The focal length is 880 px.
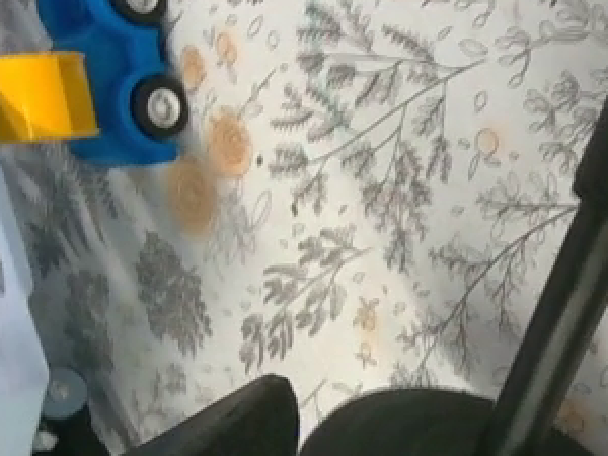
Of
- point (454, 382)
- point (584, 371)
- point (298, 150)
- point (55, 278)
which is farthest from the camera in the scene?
point (55, 278)

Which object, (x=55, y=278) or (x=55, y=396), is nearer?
(x=55, y=396)

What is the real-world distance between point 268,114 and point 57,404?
221mm

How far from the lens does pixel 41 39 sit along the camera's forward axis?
0.499m

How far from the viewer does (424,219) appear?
316 mm

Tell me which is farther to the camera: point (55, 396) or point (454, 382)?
point (55, 396)

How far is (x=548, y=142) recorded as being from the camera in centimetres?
26.9

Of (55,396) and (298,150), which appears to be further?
(55,396)

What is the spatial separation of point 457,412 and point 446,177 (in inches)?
3.43

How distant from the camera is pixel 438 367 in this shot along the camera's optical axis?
0.324 meters

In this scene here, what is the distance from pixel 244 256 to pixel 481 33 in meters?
0.166

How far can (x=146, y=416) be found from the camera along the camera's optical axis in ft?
1.644

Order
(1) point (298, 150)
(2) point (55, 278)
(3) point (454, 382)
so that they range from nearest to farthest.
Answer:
(3) point (454, 382) → (1) point (298, 150) → (2) point (55, 278)

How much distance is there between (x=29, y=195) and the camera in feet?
1.795

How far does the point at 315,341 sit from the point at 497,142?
0.134 m

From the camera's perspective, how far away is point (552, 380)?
0.213 m

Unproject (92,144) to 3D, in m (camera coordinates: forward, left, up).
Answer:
(0.409, 0.086, 0.035)

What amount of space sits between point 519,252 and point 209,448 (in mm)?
194

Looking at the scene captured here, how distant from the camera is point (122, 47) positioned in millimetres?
400

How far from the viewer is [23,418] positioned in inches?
13.12

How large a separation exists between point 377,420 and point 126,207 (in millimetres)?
253

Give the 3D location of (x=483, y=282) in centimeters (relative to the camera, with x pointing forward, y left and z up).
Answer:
(30.0, -6.2, -1.9)

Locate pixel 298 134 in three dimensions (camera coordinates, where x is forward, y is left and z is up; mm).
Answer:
(359, 0, 36)
